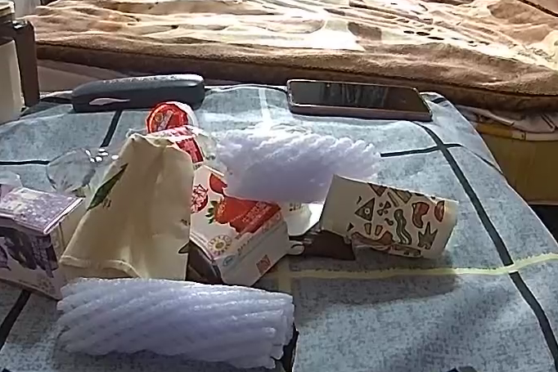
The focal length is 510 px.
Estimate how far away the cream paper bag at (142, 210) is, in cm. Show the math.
Physical size ≈ 5.6 cm
Edges: (88, 206), (190, 215)
Size in pixels = sqrt((190 - 88)^2 + (215 - 206)^2) = 102 px
Depth = focal length * physical size / size in pixels = 510 * 5.6 / 102 = 28.0 cm
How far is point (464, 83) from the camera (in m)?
0.849
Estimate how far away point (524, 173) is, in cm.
87.1
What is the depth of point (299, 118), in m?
0.508
